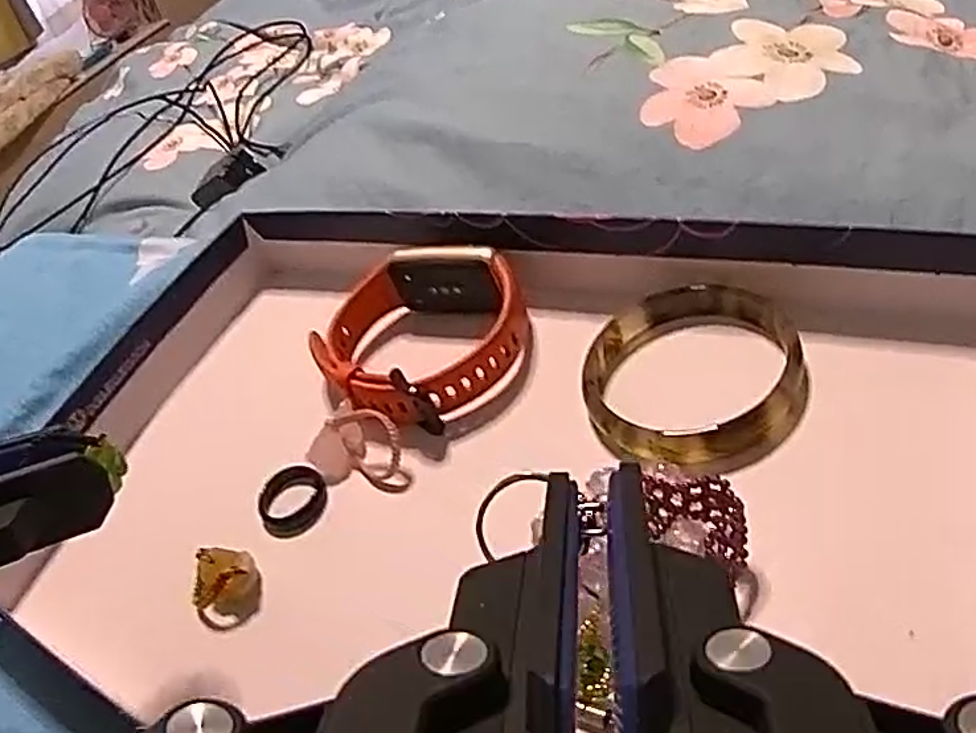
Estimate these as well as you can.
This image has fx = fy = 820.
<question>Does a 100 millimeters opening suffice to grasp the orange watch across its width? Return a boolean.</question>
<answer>true</answer>
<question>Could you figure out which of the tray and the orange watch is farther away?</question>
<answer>orange watch</answer>
